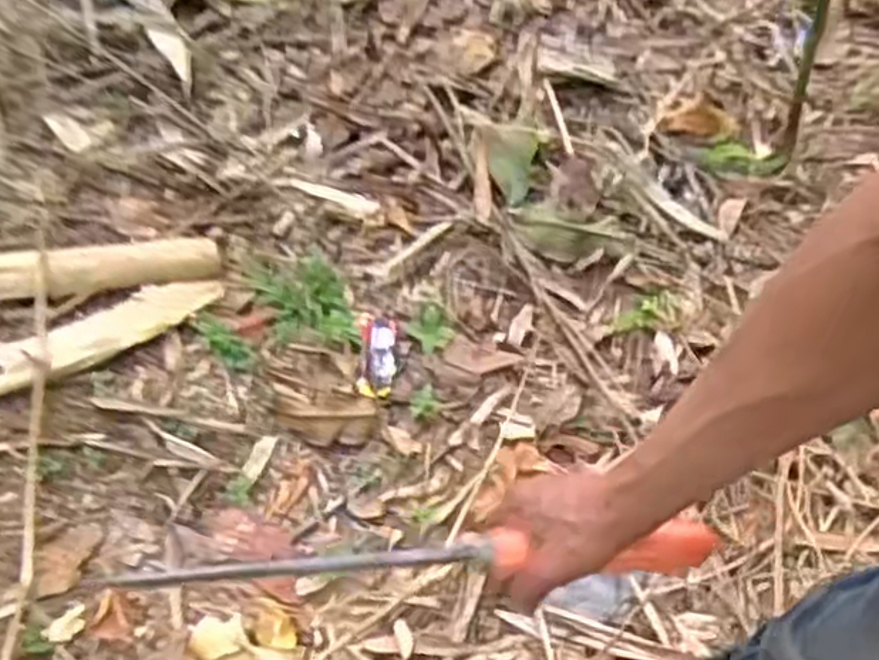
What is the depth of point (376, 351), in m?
1.130
